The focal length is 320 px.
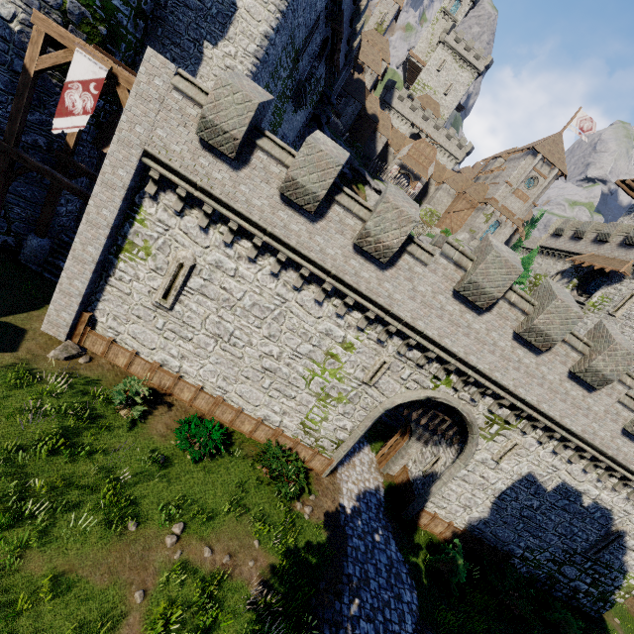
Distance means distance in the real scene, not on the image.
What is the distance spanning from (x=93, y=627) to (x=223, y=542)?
3649mm

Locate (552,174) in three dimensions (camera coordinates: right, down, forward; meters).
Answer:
(34.53, -20.87, 46.53)

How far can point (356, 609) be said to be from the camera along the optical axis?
10789mm

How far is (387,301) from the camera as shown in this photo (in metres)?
11.8

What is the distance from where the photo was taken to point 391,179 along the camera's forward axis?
48312mm

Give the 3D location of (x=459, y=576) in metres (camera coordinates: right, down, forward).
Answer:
(6.20, 11.31, 13.84)

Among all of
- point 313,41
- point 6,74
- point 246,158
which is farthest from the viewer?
point 313,41

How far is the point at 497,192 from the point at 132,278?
2087 inches

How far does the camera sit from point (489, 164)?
56.8 meters

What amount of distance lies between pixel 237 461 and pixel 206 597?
4674 mm

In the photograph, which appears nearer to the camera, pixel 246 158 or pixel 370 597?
pixel 246 158

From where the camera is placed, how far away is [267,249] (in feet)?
38.5

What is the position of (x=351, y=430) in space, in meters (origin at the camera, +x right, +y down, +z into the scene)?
(1.55, 5.15, 14.38)

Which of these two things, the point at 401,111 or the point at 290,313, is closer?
the point at 290,313

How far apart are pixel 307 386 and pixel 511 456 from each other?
10.1 meters

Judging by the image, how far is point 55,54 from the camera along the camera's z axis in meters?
10.3

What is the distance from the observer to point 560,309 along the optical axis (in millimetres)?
11195

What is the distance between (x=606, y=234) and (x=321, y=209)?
33.3m

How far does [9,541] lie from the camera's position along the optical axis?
7.27 meters

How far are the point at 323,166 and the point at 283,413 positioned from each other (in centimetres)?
1012

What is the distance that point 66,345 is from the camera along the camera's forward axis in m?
12.3

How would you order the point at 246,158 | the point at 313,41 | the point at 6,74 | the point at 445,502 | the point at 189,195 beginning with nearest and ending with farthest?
1. the point at 246,158
2. the point at 189,195
3. the point at 6,74
4. the point at 445,502
5. the point at 313,41

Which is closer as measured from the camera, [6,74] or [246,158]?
[246,158]
